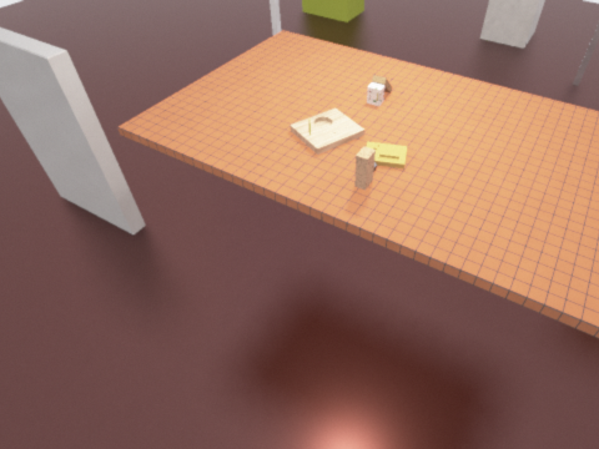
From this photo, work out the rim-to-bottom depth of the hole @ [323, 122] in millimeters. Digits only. 14
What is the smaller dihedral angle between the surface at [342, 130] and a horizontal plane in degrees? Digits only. 1
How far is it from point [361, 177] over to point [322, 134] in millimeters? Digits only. 221
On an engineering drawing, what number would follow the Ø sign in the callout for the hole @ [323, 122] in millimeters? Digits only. 53
